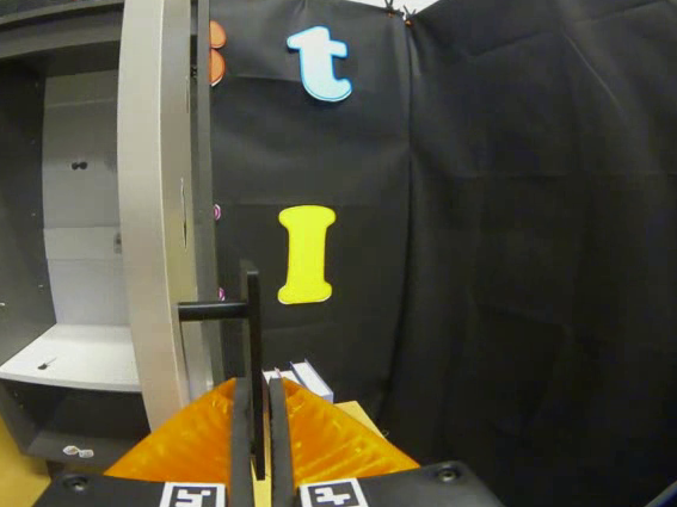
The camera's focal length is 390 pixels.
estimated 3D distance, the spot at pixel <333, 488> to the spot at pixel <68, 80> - 88.1 cm
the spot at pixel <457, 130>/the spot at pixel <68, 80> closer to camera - The spot at pixel <68, 80>
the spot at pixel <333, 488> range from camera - 7.3 cm
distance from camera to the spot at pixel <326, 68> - 104.1 cm
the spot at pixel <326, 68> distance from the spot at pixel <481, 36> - 47.7 cm
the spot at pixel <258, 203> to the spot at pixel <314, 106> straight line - 36.4 cm
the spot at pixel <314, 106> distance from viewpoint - 105.4 cm
